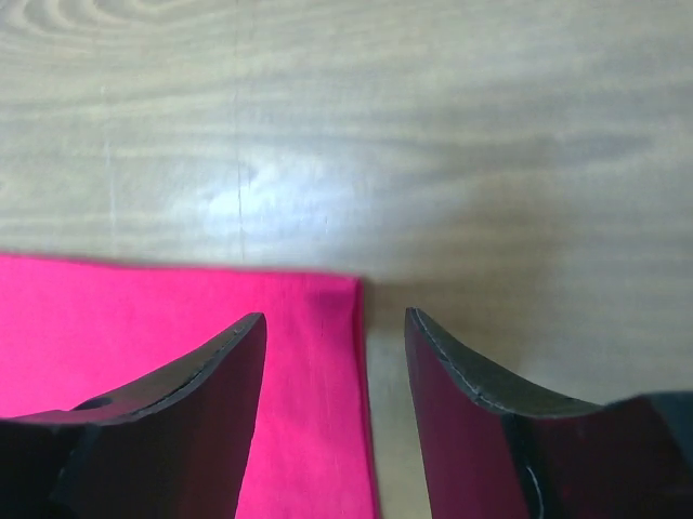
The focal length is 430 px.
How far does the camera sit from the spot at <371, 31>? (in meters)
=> About 0.148 m.
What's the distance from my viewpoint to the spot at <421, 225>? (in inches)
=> About 6.1 in.
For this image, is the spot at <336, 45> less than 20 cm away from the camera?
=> Yes.
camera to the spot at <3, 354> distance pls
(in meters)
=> About 0.242 m.
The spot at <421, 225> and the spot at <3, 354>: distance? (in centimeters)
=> About 24.9 cm.
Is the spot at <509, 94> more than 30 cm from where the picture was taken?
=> No.
